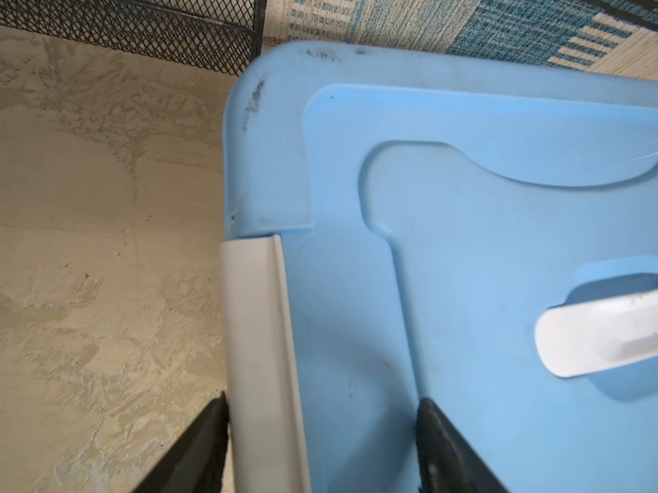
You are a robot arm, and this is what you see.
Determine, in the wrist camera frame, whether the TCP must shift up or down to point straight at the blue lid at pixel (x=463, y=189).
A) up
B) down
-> A
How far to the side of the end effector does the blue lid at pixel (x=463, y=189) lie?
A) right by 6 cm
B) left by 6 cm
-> A
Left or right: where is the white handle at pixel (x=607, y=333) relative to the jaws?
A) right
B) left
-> A
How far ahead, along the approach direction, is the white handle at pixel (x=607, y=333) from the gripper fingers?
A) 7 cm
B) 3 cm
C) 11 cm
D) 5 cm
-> B
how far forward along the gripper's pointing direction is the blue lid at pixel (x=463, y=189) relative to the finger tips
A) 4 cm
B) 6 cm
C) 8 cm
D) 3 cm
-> B
